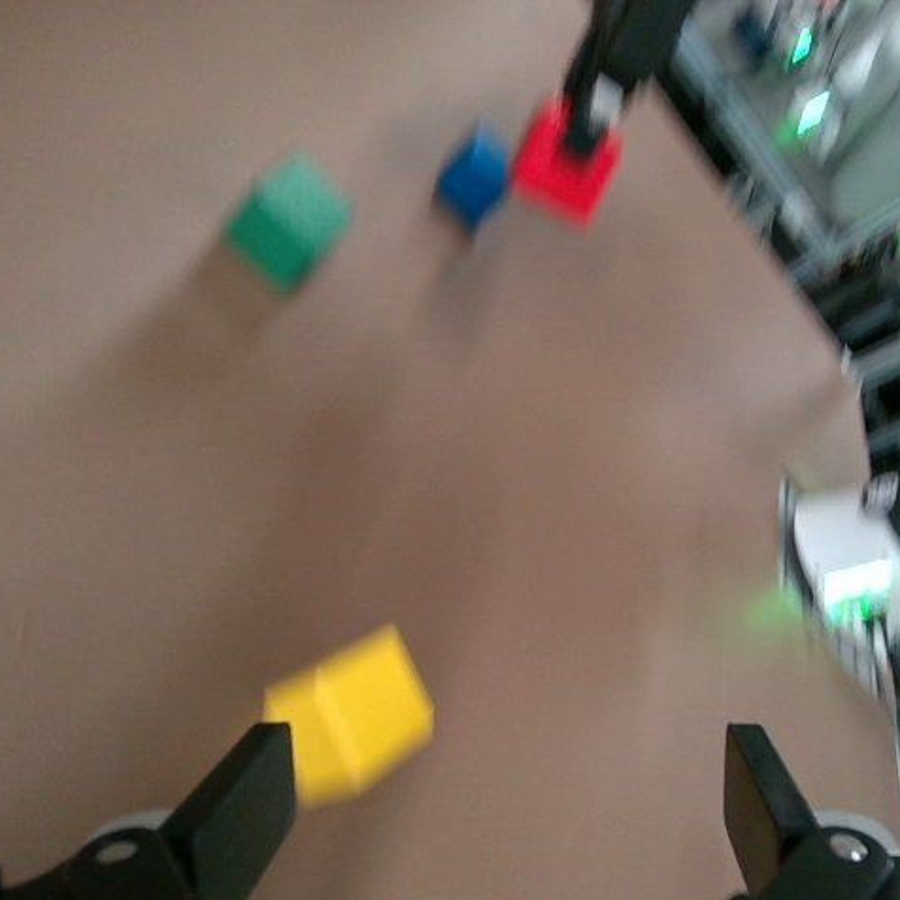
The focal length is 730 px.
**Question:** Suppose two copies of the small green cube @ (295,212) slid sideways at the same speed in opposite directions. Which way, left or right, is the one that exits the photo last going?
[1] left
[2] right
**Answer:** 2

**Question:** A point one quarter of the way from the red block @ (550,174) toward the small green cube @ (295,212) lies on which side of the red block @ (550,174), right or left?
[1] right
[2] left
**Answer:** 2

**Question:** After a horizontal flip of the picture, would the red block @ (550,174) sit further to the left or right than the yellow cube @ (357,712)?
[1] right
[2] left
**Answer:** 2

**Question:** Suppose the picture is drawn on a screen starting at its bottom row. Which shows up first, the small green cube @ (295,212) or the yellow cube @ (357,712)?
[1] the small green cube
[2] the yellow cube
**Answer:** 2

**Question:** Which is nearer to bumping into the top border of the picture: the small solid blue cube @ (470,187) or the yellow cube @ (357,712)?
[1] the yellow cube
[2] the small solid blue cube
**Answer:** 2

